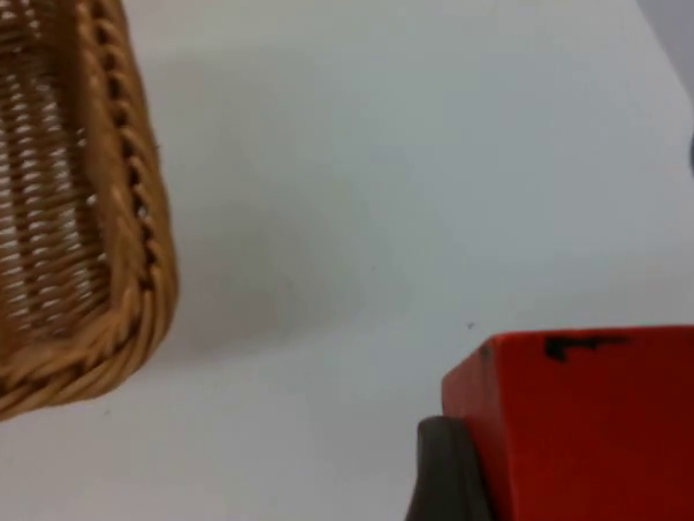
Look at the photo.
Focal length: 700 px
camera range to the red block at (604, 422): 84 millimeters
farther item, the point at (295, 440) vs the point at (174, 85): the point at (174, 85)
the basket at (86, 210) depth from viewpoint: 409 millimeters
